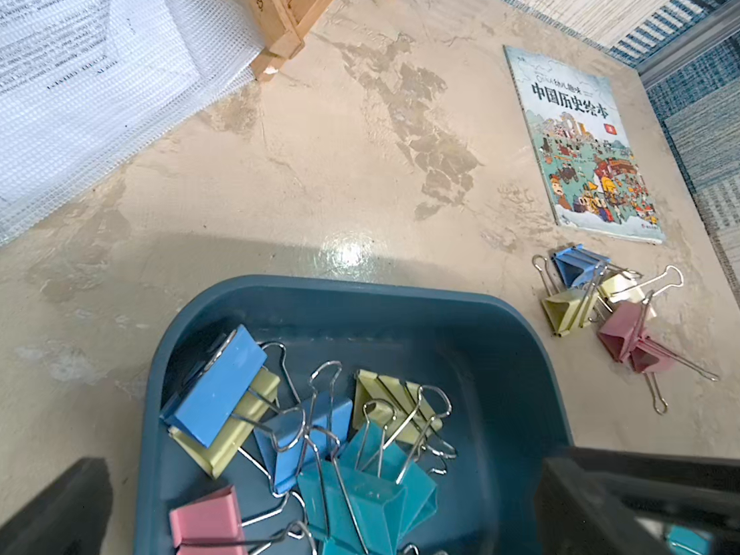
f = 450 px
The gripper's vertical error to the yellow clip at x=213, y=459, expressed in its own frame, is 9 centimeters down.
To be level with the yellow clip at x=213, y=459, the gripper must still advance 7 centimeters.
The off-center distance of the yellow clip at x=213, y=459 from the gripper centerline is 5 centimeters to the left.
